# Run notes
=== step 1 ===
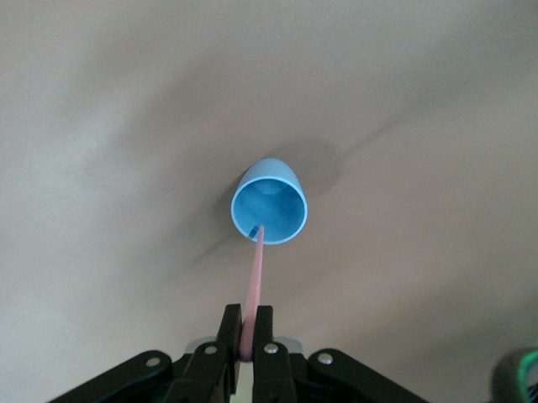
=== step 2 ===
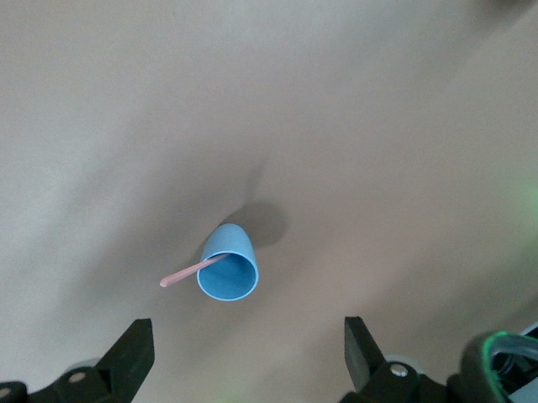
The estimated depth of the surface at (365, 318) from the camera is 0.607 m.
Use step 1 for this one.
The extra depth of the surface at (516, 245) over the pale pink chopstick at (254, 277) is 0.262 m.
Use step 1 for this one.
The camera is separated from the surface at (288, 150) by 0.409 m.
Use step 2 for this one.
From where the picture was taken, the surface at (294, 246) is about 0.532 m away.
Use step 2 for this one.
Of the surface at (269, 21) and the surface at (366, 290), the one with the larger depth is the surface at (366, 290).
